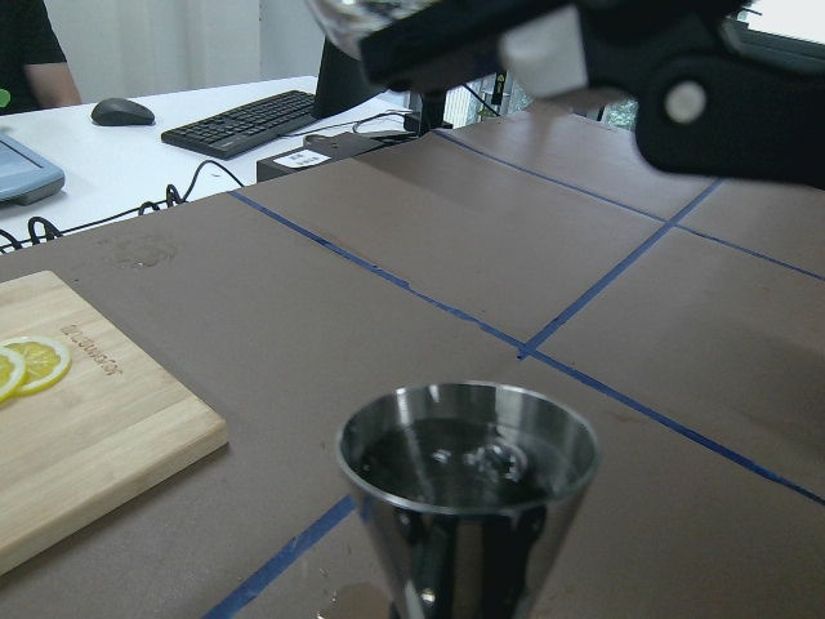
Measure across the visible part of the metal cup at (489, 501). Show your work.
True size ≈ 3.7 cm
Edges: (355, 501), (579, 501)
Size in pixels = 579 − 355 = 224 px
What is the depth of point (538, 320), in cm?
55.0
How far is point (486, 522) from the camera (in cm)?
9.1
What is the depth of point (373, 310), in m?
0.529
